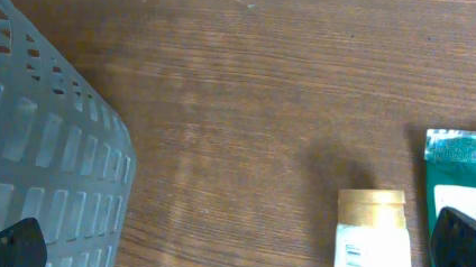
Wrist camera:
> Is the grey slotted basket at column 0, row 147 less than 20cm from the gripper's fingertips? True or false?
true
